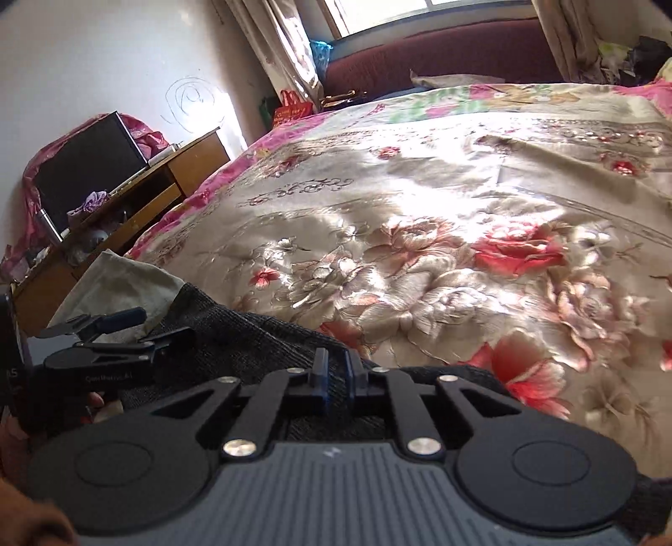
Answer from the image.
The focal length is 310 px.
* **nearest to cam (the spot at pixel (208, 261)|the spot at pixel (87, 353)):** the spot at pixel (87, 353)
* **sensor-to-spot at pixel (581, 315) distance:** 0.180 m
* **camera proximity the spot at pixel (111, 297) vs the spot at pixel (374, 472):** the spot at pixel (374, 472)
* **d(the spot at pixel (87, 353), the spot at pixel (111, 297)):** 0.232 m
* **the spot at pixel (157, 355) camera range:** 0.200 m
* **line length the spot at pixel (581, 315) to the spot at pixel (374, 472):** 0.224 m
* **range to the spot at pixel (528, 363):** 0.176 m
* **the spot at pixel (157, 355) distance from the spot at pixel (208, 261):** 0.271 m
